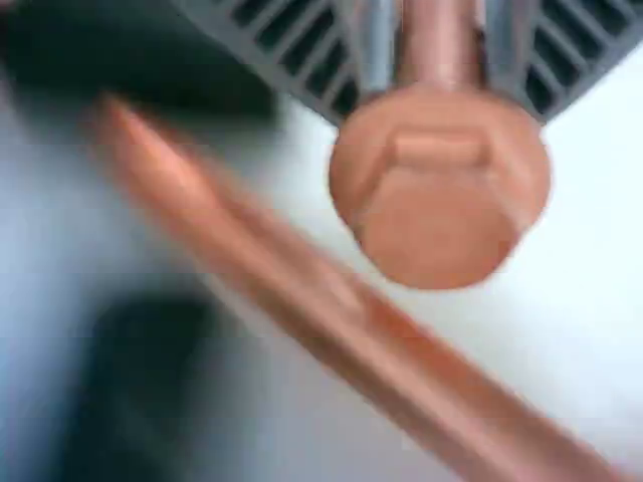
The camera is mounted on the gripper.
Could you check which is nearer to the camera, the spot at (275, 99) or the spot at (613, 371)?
The spot at (275, 99)

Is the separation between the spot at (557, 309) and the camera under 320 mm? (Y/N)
Y

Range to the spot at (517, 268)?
144 mm

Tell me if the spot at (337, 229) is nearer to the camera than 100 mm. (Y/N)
N

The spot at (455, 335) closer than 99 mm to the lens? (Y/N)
N

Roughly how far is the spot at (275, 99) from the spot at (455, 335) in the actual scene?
101 mm

